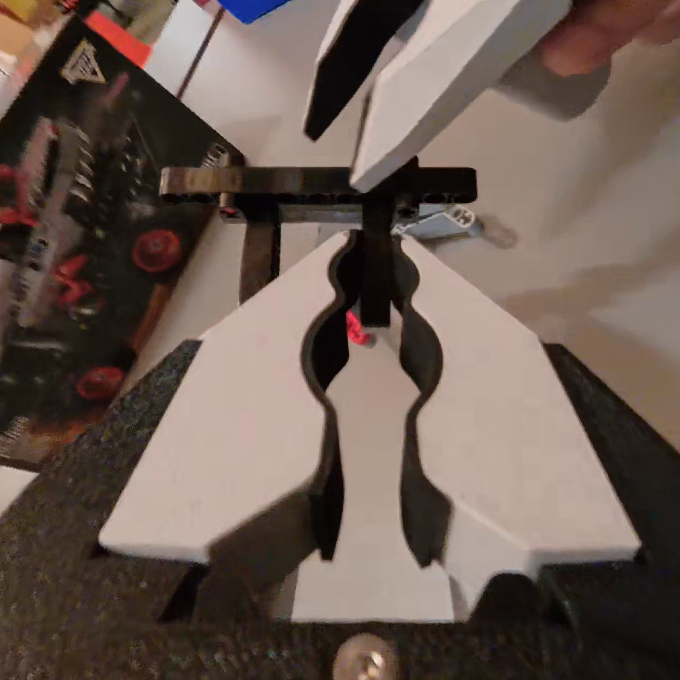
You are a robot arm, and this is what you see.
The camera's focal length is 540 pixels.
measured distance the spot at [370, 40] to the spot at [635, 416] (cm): 12.6
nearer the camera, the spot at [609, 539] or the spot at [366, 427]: spot at [609, 539]
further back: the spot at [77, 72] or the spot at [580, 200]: spot at [77, 72]
